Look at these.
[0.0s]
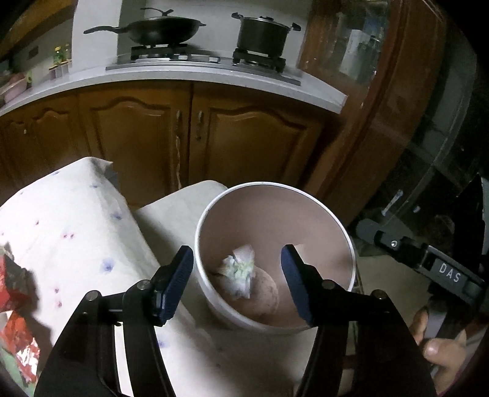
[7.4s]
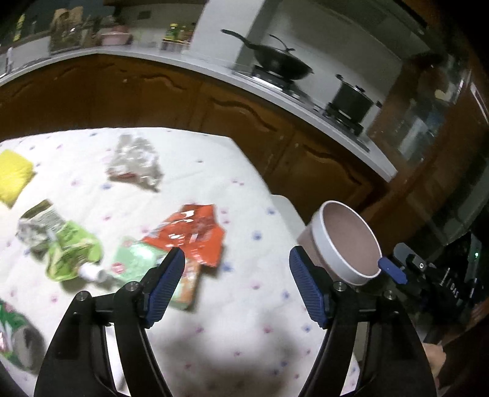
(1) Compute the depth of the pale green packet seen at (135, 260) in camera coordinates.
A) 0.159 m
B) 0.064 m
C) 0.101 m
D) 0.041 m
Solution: A
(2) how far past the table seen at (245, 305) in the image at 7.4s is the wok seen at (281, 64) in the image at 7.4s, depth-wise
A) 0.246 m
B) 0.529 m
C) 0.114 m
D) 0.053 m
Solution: B
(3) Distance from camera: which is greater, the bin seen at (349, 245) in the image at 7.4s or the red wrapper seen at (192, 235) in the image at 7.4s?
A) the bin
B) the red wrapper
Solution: A
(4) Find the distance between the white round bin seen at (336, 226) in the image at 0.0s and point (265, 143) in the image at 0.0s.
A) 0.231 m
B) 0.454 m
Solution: B
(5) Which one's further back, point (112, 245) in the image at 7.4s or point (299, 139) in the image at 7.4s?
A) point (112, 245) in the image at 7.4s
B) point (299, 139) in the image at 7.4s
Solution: B
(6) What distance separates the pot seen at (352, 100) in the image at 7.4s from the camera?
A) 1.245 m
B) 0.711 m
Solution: B
